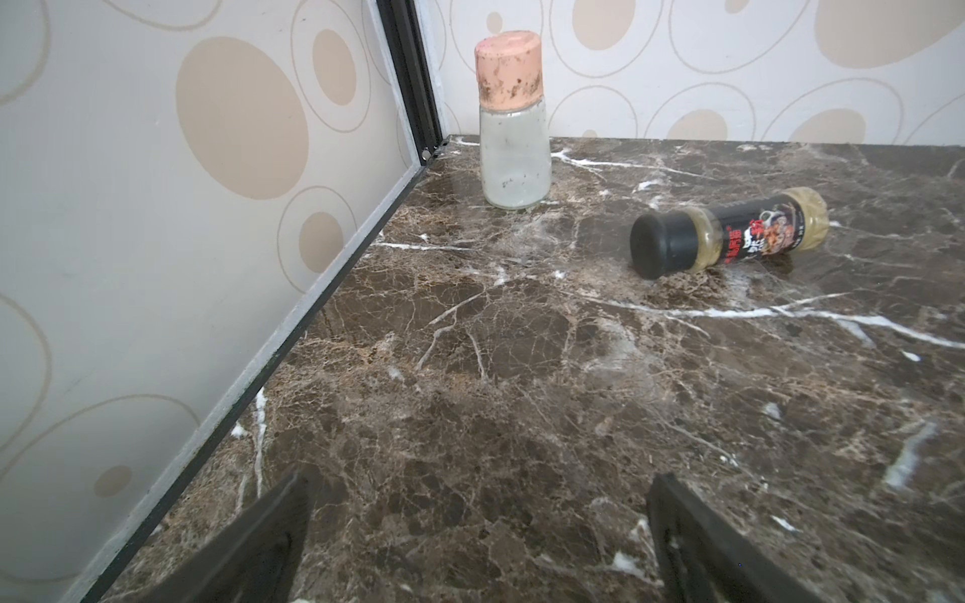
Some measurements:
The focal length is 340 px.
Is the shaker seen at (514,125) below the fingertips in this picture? No
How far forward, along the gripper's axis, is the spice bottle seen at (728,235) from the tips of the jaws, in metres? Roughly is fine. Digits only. 0.14
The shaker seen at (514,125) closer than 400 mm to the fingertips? Yes
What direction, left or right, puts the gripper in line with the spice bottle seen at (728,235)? right
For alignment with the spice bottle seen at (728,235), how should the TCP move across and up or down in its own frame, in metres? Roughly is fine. right by 0.15 and up by 0.03
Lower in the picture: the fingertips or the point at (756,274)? The fingertips
